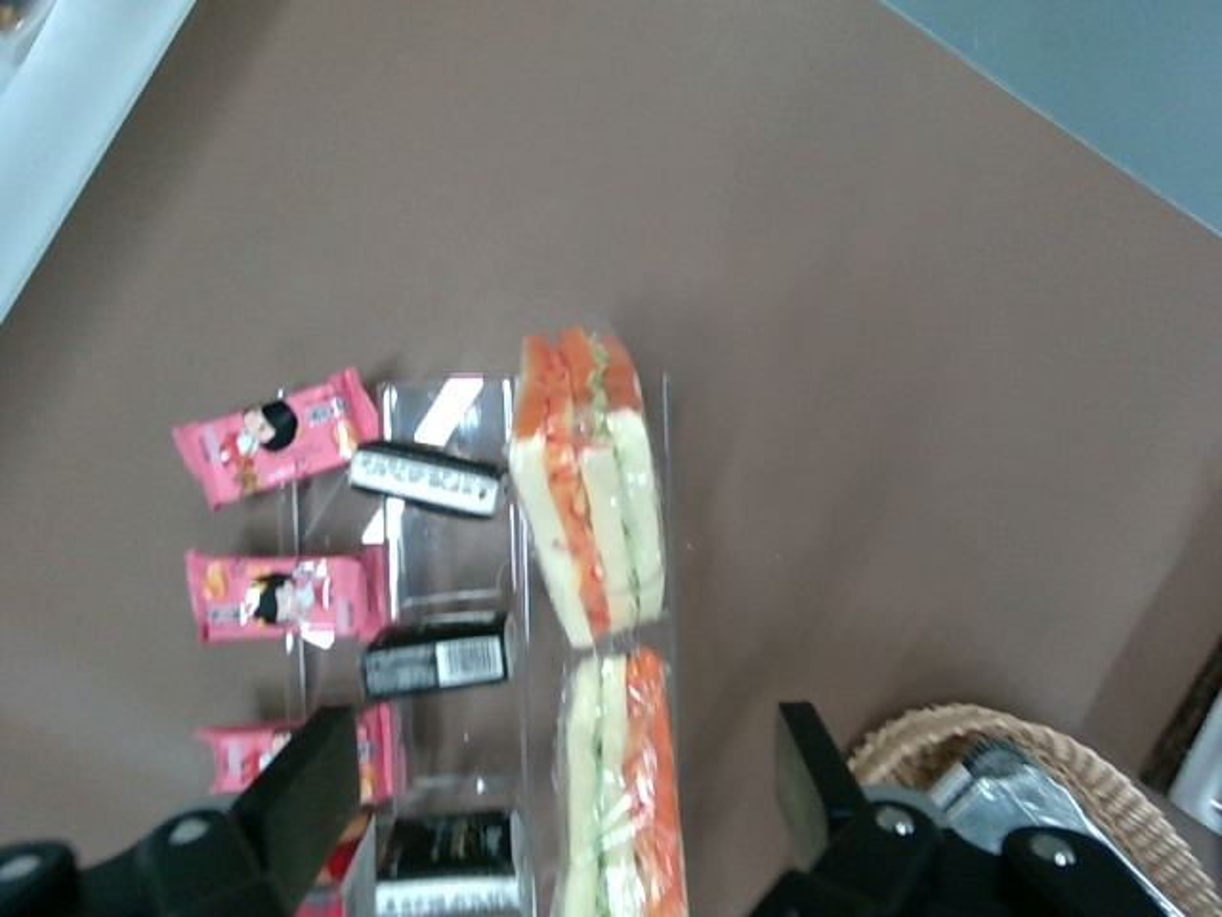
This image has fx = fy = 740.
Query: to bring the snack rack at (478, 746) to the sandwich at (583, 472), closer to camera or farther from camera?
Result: closer
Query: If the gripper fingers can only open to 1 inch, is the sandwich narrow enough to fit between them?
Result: Nope.
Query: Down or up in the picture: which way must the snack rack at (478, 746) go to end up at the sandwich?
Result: up
